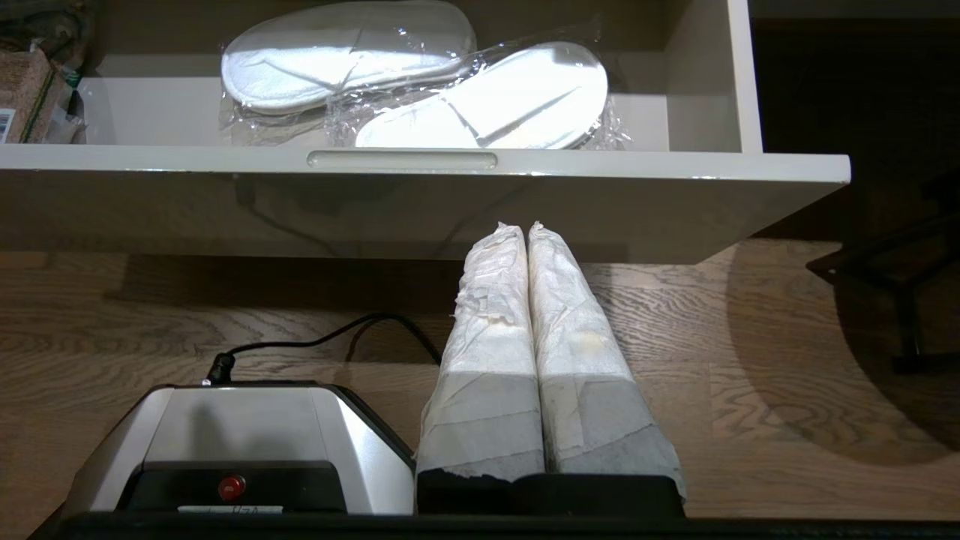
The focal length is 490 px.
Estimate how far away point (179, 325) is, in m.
0.910
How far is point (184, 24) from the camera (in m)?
0.574
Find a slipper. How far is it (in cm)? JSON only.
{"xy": [328, 49], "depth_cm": 51.3}
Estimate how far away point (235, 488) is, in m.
0.597
